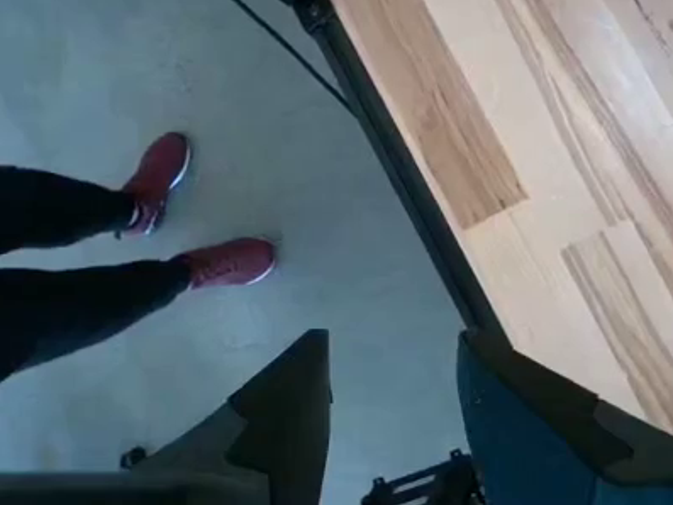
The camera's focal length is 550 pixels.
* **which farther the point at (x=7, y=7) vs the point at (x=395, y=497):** The point at (x=7, y=7).
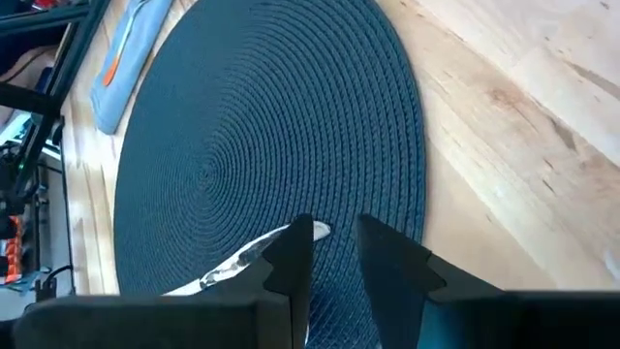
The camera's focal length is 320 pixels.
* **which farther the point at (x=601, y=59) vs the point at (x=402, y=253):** The point at (x=601, y=59).
